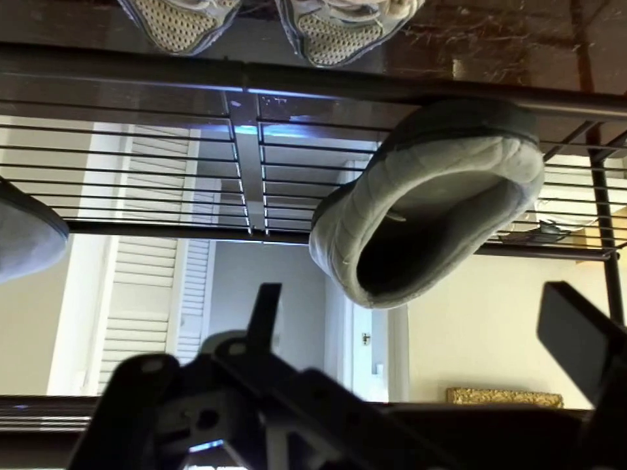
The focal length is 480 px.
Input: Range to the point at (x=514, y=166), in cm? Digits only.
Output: 22.7
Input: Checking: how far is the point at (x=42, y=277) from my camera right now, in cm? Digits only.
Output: 121.5
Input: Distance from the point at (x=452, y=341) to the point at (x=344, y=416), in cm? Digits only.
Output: 127.0
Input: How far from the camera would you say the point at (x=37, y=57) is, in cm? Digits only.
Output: 23.0
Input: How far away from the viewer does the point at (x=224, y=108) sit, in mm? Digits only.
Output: 282
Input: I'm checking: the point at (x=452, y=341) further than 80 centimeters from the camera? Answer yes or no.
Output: yes
